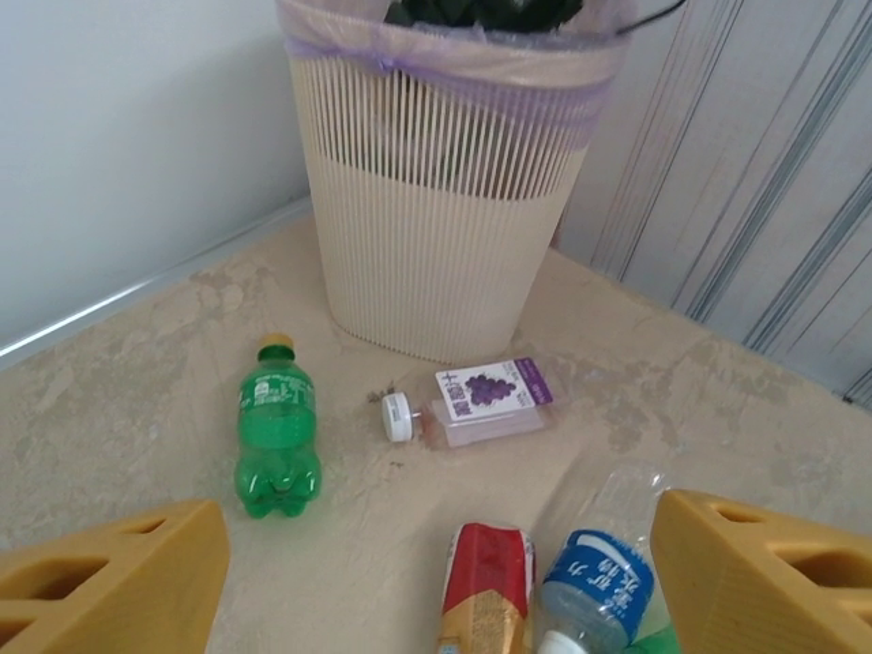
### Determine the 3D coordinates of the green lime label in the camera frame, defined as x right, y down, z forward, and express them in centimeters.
(-12.2, 5.0, 41.5)

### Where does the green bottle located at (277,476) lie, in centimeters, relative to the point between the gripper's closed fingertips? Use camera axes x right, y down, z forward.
(-10.9, 7.3, 28.0)

